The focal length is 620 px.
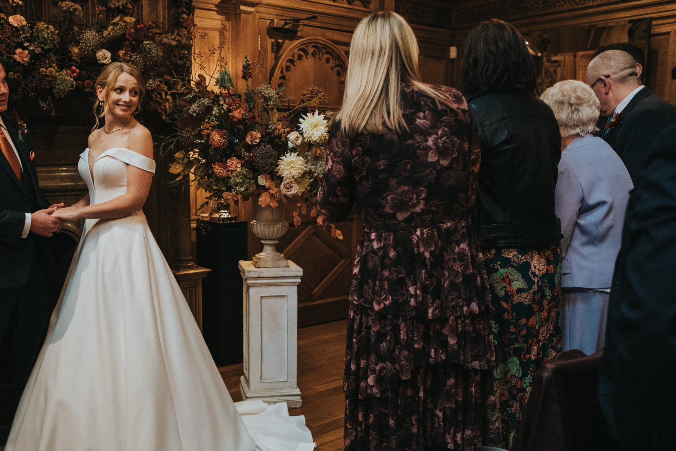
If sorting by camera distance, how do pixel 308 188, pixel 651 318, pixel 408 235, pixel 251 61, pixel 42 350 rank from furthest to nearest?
pixel 251 61 > pixel 308 188 > pixel 42 350 > pixel 408 235 > pixel 651 318

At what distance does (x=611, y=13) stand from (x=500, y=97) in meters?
3.84

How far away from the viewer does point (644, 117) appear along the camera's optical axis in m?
2.99

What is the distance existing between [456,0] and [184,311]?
493cm

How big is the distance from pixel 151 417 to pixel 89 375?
1.09 feet

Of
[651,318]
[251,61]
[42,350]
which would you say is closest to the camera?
[651,318]

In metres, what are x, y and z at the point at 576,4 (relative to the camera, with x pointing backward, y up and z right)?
(-5.51, 1.88, 2.02)

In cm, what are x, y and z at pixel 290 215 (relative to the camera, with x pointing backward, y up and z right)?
(-529, 9, -41)

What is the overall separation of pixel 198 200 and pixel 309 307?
4.74 feet

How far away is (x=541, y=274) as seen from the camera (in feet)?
7.02

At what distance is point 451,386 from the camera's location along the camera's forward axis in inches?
75.5

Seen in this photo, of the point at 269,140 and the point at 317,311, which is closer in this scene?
the point at 269,140

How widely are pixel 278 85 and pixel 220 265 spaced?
174 cm

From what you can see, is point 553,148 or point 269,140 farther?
point 269,140

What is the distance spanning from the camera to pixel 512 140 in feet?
6.81

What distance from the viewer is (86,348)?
8.43 ft

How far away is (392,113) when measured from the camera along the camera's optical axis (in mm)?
1827

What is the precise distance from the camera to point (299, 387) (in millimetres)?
3997

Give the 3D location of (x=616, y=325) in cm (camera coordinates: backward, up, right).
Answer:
(-114, -18, 49)

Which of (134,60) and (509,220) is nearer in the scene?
(509,220)

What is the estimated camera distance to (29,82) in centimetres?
316

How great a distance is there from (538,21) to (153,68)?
372 cm

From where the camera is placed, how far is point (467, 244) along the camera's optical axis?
6.33 ft
